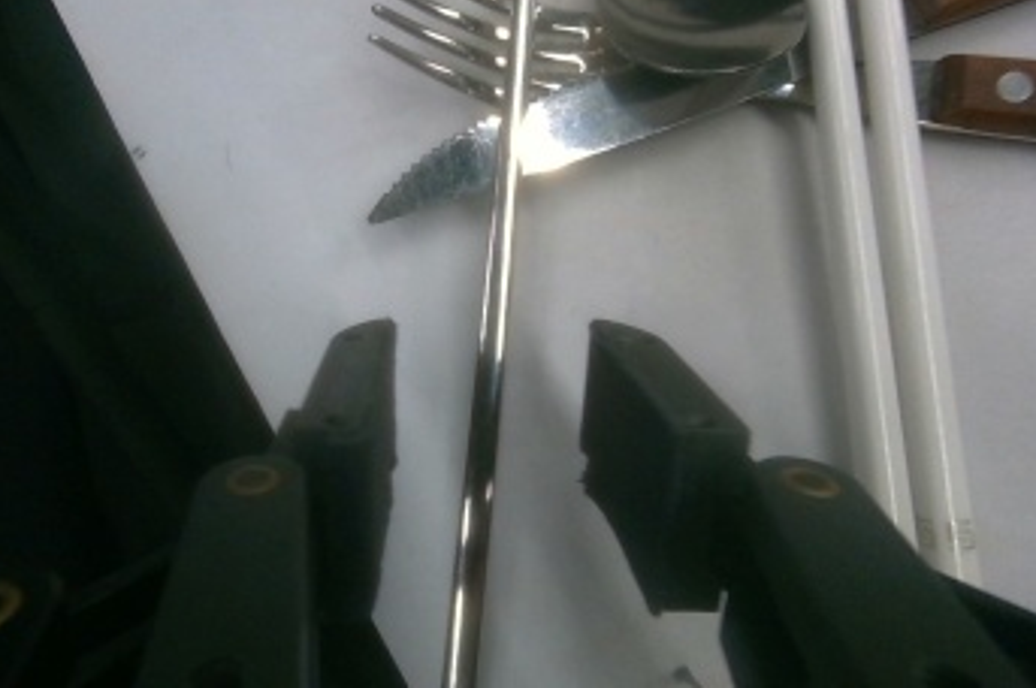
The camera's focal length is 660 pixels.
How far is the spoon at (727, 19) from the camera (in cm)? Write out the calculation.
Physical span ~ 3.3 cm
Edges: (605, 19), (804, 19)
Span in the image = 804 - 605 = 199 px
Distance from the camera = focal length * physical span / span in the image = 660 * 3.3 / 199 = 10.9 cm
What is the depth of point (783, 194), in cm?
12.7
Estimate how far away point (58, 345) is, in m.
0.19
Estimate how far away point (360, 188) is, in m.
0.13
